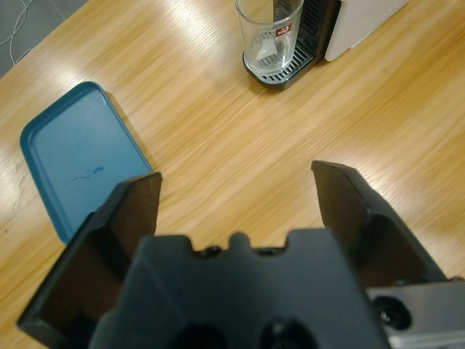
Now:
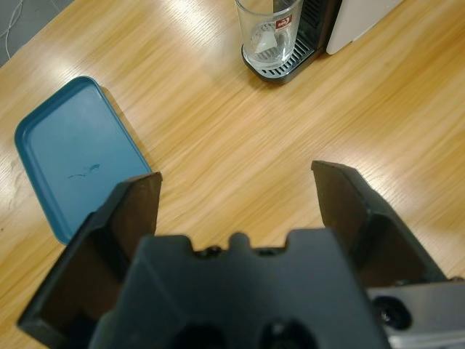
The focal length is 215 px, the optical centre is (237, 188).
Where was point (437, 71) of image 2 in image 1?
[433, 77]
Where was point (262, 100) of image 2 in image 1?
[263, 105]
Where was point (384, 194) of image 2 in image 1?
[383, 195]
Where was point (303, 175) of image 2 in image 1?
[303, 178]
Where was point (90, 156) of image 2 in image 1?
[94, 159]
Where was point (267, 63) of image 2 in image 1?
[267, 69]
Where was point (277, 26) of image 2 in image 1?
[277, 34]
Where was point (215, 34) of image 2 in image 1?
[217, 41]
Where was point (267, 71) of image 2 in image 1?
[268, 77]
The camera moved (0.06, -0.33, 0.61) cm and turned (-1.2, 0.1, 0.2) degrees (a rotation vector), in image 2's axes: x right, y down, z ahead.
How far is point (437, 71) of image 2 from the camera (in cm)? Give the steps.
Match in image 1: (433, 77)
Lens distortion: too large to triangulate
Depth ≈ 28.4 cm
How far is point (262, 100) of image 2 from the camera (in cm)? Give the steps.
Match in image 1: (263, 105)
Lens distortion: small
Without the rotation = (263, 105) rotated by (1.2, -0.1, -0.2) degrees = (263, 100)
Parallax in x = 263 - 262 = 1 px, too small to triangulate
Depth ≈ 31.2 cm
